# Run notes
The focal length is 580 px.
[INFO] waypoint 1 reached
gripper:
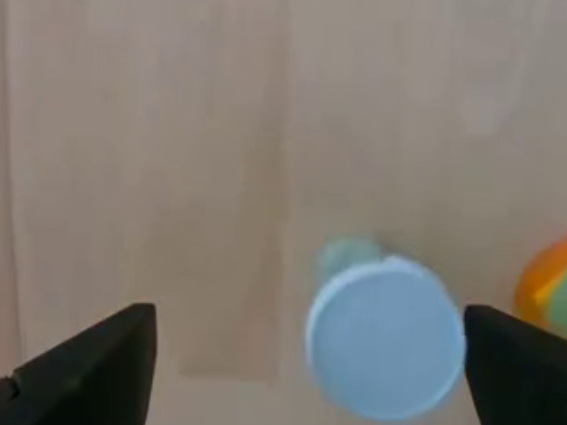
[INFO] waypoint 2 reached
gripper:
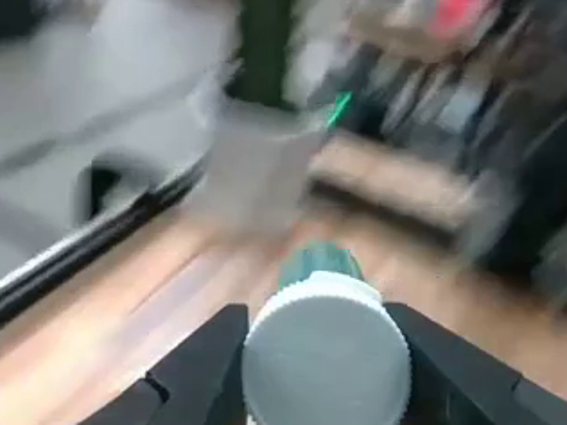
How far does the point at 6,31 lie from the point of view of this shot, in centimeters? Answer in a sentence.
That's 337.6 cm.

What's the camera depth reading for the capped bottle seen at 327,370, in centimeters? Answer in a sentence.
It's about 8.8 cm away.

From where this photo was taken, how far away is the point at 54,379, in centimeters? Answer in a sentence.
It's 43.4 cm away.

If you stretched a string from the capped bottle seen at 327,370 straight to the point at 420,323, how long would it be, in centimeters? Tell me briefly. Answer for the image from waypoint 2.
About 1.8 cm apart.

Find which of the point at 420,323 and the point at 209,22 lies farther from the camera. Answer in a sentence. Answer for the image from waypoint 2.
That would be the point at 209,22.

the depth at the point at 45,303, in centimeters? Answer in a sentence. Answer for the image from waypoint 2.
The point at 45,303 sits about 49.9 cm away.

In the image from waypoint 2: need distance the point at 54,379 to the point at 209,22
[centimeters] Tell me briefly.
About 469.1 cm apart.

